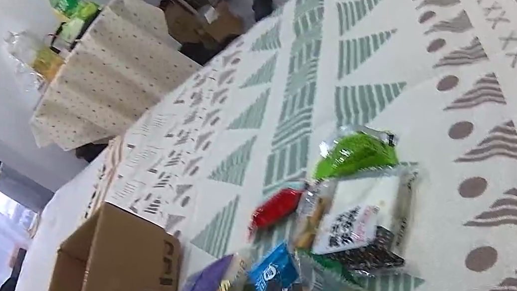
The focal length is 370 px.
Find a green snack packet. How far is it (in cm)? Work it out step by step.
Position in the image: (354, 151)
Opposite edges: (322, 155), (394, 144)
Apparent span = √((394 − 322)² + (155 − 144)²) = 73 px
True span ≈ 5.3 cm
Depth = focal length × true span ÷ apparent span = 370 × 5.3 ÷ 73 = 26.9 cm
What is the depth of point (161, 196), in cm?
51.3
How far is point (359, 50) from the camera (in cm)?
34.9
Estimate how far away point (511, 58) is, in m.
0.21
